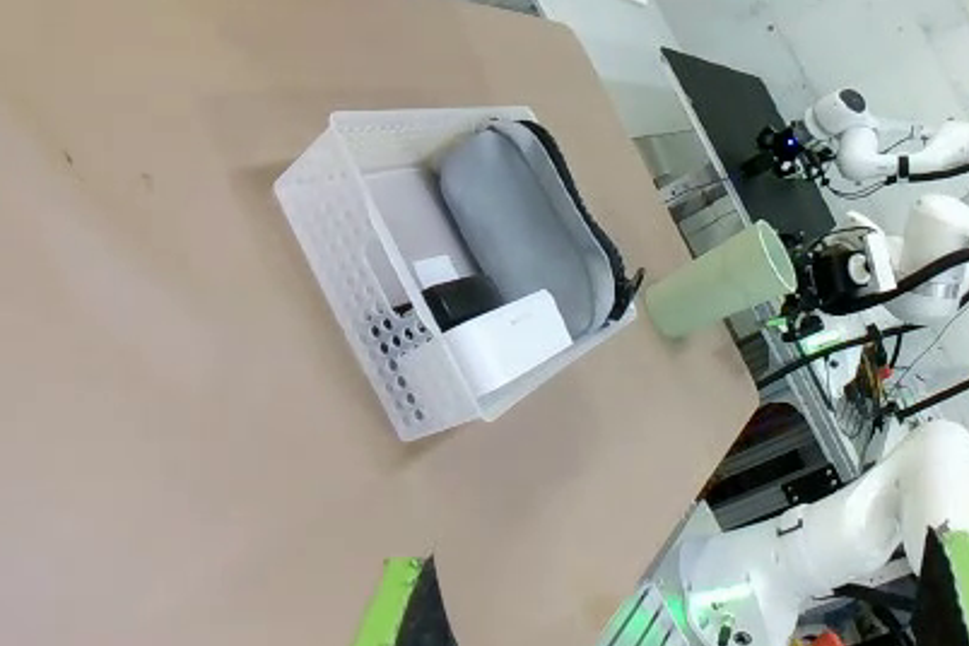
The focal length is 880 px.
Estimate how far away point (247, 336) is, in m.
0.478
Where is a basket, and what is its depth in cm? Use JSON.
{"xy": [360, 196], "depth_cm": 51.3}
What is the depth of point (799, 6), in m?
2.847
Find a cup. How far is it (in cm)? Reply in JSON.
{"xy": [746, 273], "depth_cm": 95.2}
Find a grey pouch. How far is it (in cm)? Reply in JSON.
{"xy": [526, 225], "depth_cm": 70.1}
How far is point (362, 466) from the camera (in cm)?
51.4
